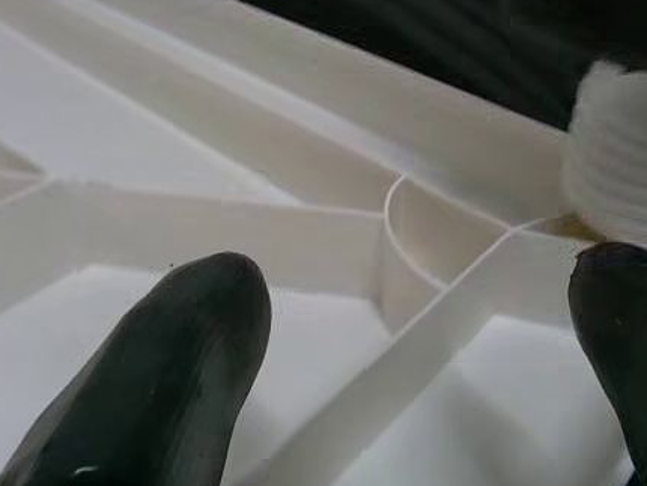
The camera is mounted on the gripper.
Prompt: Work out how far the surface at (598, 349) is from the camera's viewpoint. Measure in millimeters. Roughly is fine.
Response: 88

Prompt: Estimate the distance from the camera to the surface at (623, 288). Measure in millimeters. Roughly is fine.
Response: 81

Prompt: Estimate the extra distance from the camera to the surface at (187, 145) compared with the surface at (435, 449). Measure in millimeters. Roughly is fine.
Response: 99

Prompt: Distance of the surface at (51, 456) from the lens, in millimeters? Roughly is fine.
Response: 59

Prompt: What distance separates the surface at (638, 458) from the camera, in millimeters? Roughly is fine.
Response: 76

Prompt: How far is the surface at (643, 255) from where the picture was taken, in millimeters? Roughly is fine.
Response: 86

